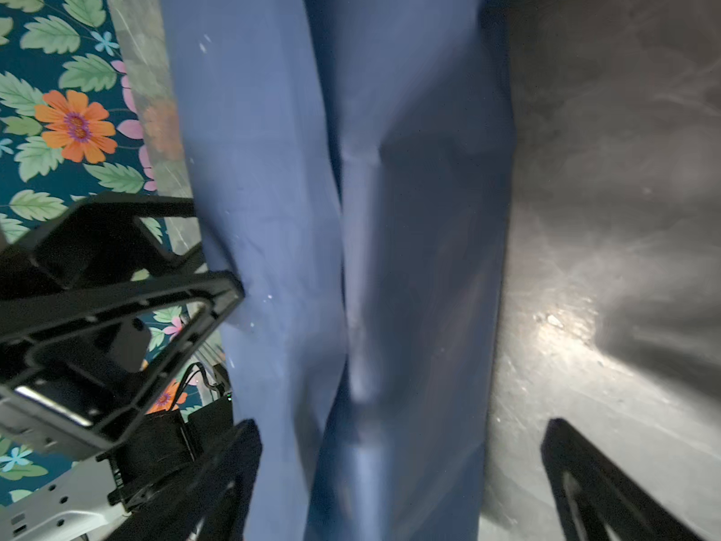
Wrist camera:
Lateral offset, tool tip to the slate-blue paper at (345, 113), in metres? 0.010 left
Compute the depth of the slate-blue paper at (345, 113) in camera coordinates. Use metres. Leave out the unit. 0.060
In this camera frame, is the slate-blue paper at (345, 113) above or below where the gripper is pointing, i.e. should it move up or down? up
